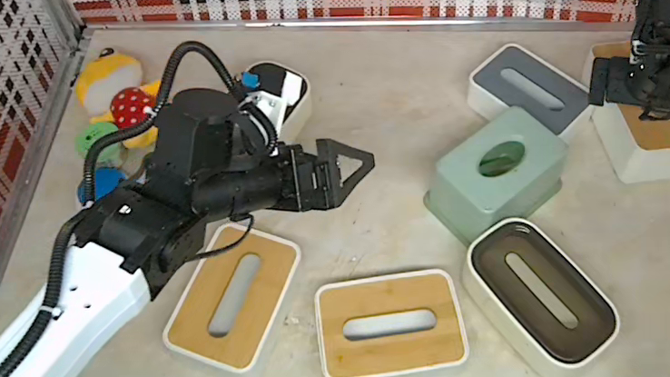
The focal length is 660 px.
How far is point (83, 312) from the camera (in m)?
0.48
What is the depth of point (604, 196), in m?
1.01
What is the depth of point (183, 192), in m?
0.56
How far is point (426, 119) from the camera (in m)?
1.11
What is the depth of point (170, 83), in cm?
57.0
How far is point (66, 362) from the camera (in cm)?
46.3
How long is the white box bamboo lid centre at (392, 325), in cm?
18.3
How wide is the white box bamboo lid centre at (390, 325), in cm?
12.1
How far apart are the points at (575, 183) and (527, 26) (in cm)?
38.3
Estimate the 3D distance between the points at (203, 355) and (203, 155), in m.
0.36
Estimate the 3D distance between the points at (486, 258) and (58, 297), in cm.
55.5
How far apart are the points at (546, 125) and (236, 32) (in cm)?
62.6
